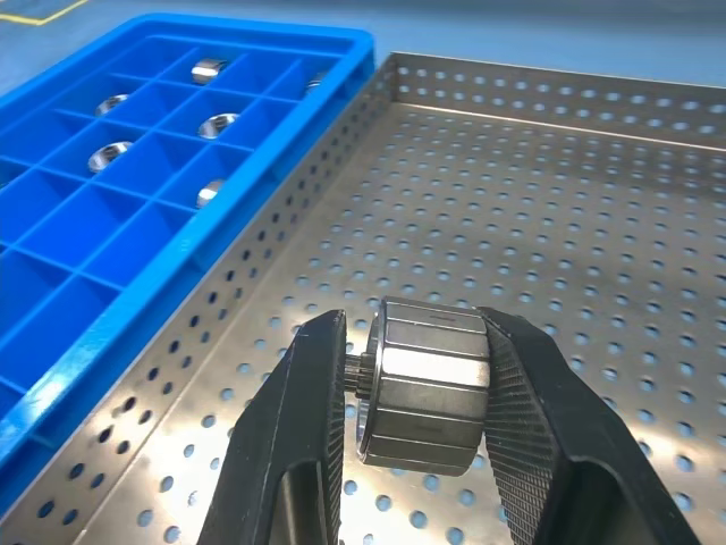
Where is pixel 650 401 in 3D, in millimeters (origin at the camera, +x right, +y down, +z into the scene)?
(140, 61, 211)

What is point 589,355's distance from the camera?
0.230 meters

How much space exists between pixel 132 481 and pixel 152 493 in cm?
1.3

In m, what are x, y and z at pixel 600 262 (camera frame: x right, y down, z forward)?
(0.147, -0.006, 0.268)

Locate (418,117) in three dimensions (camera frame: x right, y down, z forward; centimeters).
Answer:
(5.1, -12.9, 37.3)

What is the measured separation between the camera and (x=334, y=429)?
2.56 inches

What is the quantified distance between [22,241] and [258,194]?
5.49 inches

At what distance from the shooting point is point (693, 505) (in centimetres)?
18.3

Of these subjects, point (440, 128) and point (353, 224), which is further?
point (440, 128)

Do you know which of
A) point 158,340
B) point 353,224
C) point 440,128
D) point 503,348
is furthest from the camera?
point 440,128

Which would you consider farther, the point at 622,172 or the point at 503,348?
the point at 622,172

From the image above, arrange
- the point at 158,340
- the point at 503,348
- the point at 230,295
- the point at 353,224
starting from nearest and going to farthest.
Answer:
the point at 503,348 → the point at 158,340 → the point at 230,295 → the point at 353,224

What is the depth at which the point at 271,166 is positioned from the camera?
25.9 cm

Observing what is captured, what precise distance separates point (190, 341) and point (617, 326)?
0.744 ft

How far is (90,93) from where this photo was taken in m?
0.371

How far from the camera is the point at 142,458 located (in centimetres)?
21.4

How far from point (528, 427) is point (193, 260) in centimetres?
18.5

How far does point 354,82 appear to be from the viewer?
1.060 ft

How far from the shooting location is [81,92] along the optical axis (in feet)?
1.197

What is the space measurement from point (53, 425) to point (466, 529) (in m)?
0.171

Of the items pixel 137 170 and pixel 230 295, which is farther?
pixel 137 170

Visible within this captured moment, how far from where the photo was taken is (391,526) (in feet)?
0.613

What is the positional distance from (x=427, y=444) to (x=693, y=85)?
338mm
